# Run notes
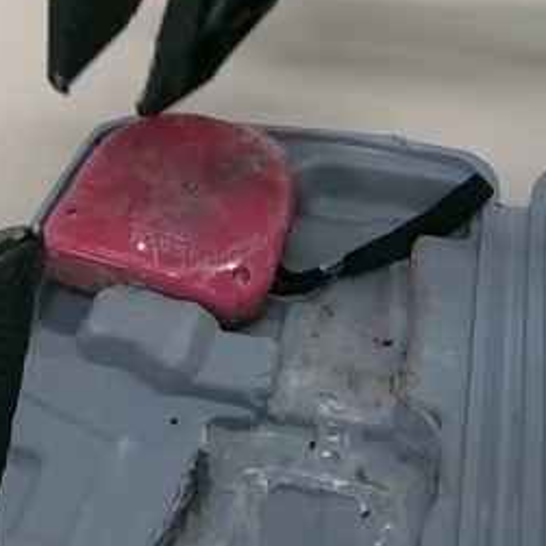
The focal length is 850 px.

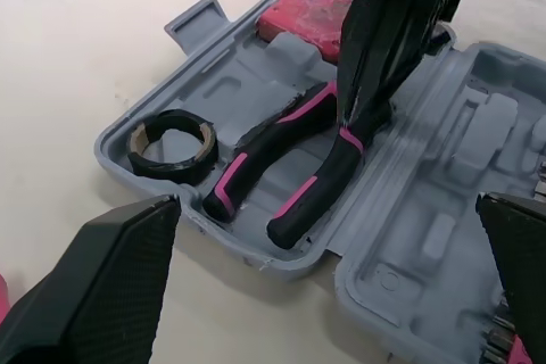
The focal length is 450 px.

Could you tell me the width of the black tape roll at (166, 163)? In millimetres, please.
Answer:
Looks like 43 mm.
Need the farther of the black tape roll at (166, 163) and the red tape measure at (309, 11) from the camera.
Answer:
The red tape measure is deeper.
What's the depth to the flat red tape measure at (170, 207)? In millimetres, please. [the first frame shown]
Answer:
225 mm or so.
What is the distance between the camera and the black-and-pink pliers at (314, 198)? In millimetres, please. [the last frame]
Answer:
Estimated at 187 mm.
